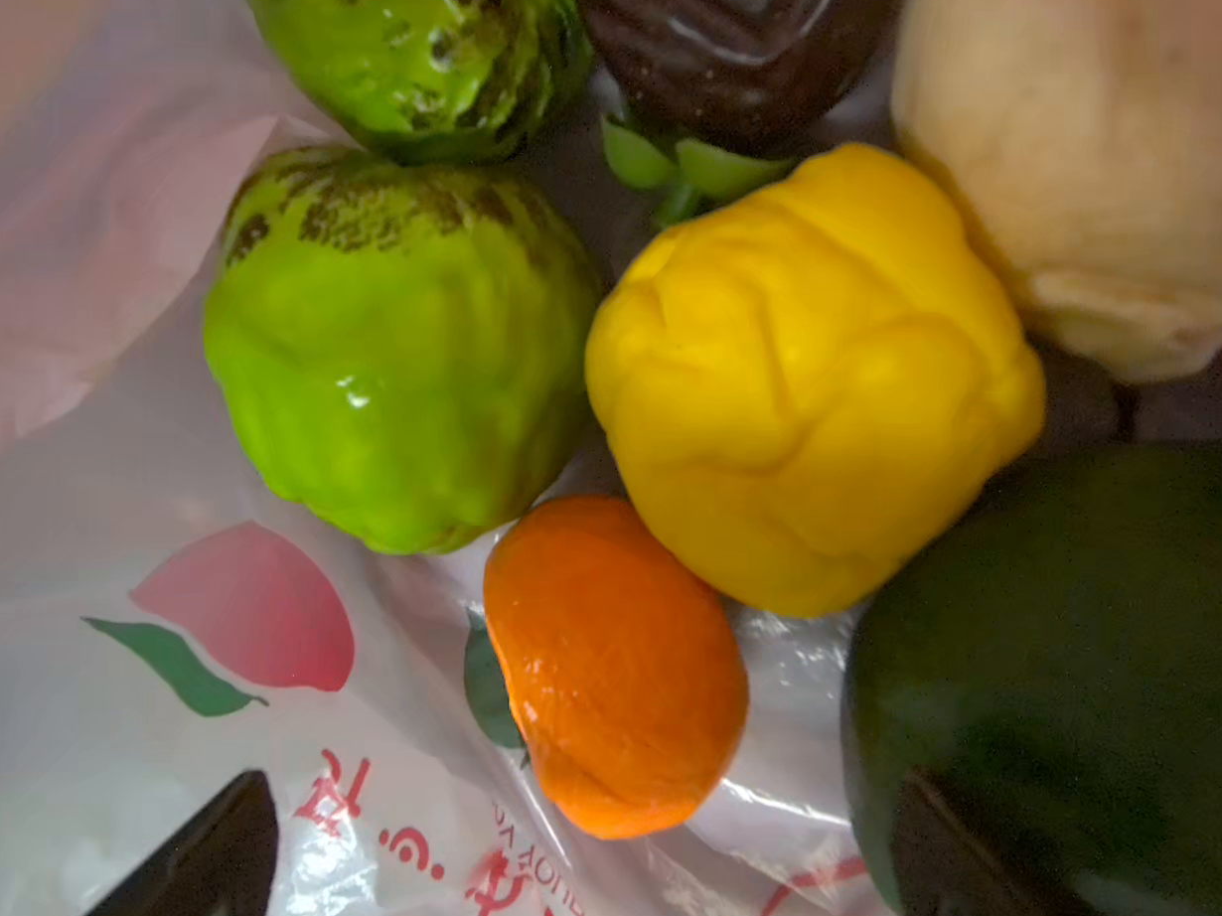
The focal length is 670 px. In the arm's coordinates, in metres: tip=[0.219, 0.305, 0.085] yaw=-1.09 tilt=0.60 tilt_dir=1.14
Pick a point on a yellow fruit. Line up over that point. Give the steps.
Yellow fruit: at (816, 381)
Going straight down, the gripper lands at: (619, 742)
Error right in the picture ≈ 0.033 m
Error up in the picture ≈ 0.056 m
Picture right, in the arm's axes = (cos(yaw), sin(yaw)) = (cos(-1.09), sin(-1.09)) = (0.462, -0.887)
Picture up, in the arm's axes = (-sin(yaw), cos(yaw)) = (0.887, 0.462)
Move = error right × picture right + error up × picture up = 0.033 × (0.462, -0.887) + 0.056 × (0.887, 0.462) = (0.065, -0.003) m
Goal = tip + move = (0.219, 0.305) + (0.065, -0.003) = (0.284, 0.302) m
Length of the move = √(0.065² + (-0.003)²) = 0.065 m
Lined up to begin with (within 0.02 m)? 0.065 ≥ 0.02, so no
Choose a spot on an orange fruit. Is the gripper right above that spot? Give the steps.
Orange fruit: at (610, 630)
Going straight down, the gripper lands at: (619, 742)
Error right in the picture ≈ -0.002 m
Error up in the picture ≈ 0.018 m
Picture right, in the arm's axes = (cos(yaw), sin(yaw)) = (cos(-1.09), sin(-1.09)) = (0.462, -0.887)
Picture up, in the arm's axes = (-sin(yaw), cos(yaw)) = (0.887, 0.462)
Move = error right × picture right + error up × picture up = -0.002 × (0.462, -0.887) + 0.018 × (0.887, 0.462) = (0.015, 0.010) m
Goal = tip + move = (0.219, 0.305) + (0.015, 0.010) = (0.234, 0.315) m
Length of the move = √(0.015² + 0.010²) = 0.018 m
Lined up (within 0.02 m)? 0.018 < 0.02, so yes
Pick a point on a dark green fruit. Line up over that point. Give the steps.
Dark green fruit: at (1173, 663)
Going straight down, the gripper lands at: (619, 742)
Error right in the picture ≈ 0.073 m
Error up in the picture ≈ 0.024 m
Picture right, in the arm's axes = (cos(yaw), sin(yaw)) = (cos(-1.09), sin(-1.09)) = (0.462, -0.887)
Picture up, in the arm's axes = (-sin(yaw), cos(yaw)) = (0.887, 0.462)
Move = error right × picture right + error up × picture up = 0.073 × (0.462, -0.887) + 0.024 × (0.887, 0.462) = (0.055, -0.054) m
Goal = tip + move = (0.219, 0.305) + (0.055, -0.054) = (0.274, 0.251) m
Length of the move = √(0.055² + (-0.054)²) = 0.077 m
Lined up to begin with (within 0.02 m)? 0.077 ≥ 0.02, so no
